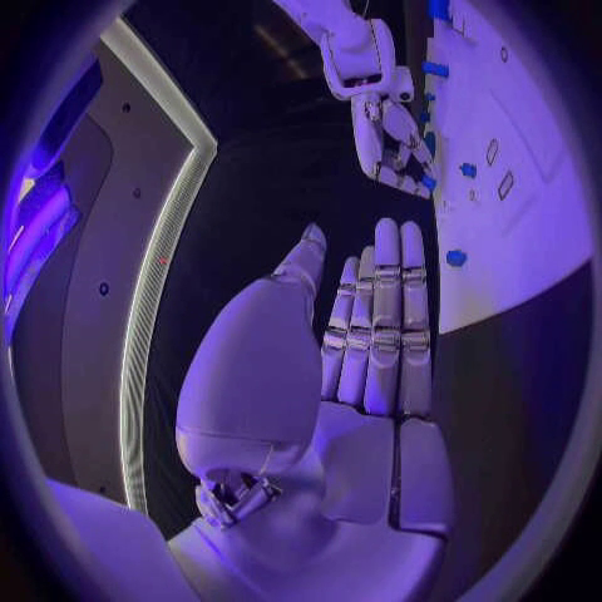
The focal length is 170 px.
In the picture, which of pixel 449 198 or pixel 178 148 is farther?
pixel 178 148

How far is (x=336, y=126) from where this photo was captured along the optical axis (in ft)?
3.140

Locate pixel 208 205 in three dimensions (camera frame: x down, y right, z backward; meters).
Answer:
(-0.640, -0.792, -1.206)

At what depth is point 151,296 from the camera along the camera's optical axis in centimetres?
108.0

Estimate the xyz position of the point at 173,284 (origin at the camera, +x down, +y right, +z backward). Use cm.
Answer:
(-11.5, -105.0, -114.1)

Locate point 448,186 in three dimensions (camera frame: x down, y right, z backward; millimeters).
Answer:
(-153, 236, -199)

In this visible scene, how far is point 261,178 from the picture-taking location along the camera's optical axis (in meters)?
1.046

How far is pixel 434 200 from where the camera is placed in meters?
0.253

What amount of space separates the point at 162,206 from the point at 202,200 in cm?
42.3

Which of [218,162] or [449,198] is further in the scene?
[218,162]

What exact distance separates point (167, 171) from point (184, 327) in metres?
1.313

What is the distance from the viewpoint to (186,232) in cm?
124.0

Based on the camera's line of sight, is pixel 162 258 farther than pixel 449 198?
Yes

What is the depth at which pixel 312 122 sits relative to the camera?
1041 millimetres

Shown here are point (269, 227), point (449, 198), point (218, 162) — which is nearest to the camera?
point (449, 198)

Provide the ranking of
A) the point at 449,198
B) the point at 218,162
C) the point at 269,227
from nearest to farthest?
the point at 449,198 → the point at 269,227 → the point at 218,162

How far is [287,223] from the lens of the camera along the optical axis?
0.886 m

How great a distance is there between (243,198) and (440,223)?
3.767 ft

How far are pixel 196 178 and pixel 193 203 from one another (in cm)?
26.7

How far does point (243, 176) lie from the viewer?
1127 mm

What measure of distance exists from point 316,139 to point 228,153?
90.7cm

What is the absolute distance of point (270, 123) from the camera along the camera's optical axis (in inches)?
46.03

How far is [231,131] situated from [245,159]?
49.9cm
